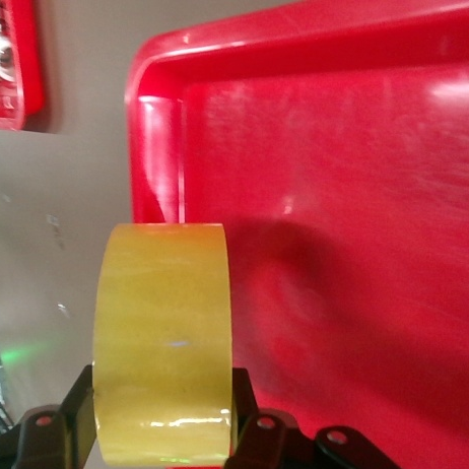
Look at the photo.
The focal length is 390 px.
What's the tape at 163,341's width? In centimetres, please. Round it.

5 cm

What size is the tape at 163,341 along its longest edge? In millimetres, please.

95 mm

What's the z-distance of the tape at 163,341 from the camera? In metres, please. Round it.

0.14 m

